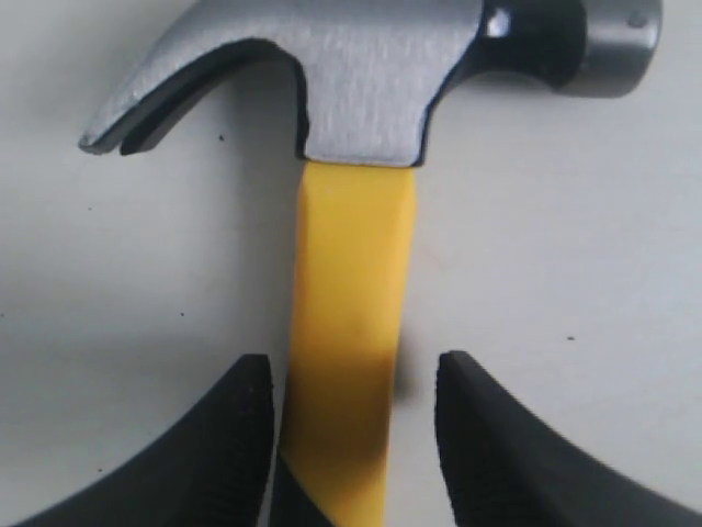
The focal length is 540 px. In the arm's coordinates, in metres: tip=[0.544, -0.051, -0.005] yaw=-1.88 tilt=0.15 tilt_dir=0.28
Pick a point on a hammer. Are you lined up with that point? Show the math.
Hammer: at (348, 328)
Going straight down, the gripper lands at: (356, 393)
Offset right in the picture ~ -0.002 m
Offset up in the picture ~ 0.018 m
Picture right, in the arm's axes = (cos(yaw), sin(yaw)) = (cos(-1.88), sin(-1.88)) = (-0.304, -0.953)
Picture up, in the arm's axes = (-sin(yaw), cos(yaw)) = (0.953, -0.304)
Move = offset right * picture right + offset up * picture up = -0.002 * (-0.304, -0.953) + 0.018 * (0.953, -0.304) = (0.018, -0.004) m
Goal = tip + move = (0.544, -0.051) + (0.018, -0.004) = (0.562, -0.055) m
Length of the move = sqrt(0.018**2 + (-0.004)**2) = 0.018 m
Lined up (within 0.02 m)? 0.018 < 0.02, so yes
